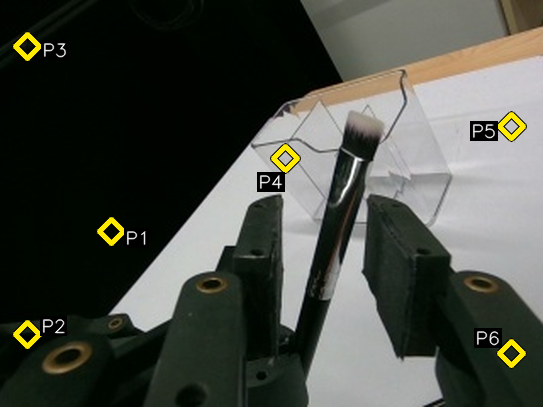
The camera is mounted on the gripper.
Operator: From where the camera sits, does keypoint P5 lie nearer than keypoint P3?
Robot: Yes
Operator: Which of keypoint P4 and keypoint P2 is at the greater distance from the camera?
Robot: Farther: keypoint P4
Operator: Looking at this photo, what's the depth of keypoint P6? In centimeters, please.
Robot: It's roughly 5.1cm from the lens.
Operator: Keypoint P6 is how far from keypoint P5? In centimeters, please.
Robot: Straight line: 29.9cm.
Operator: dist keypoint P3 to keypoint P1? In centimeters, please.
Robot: About 53.5cm, straight-line.
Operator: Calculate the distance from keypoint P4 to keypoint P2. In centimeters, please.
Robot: Just about 21.8cm.
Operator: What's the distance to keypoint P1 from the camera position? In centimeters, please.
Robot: Roughly 113.3cm from the viewpoint.
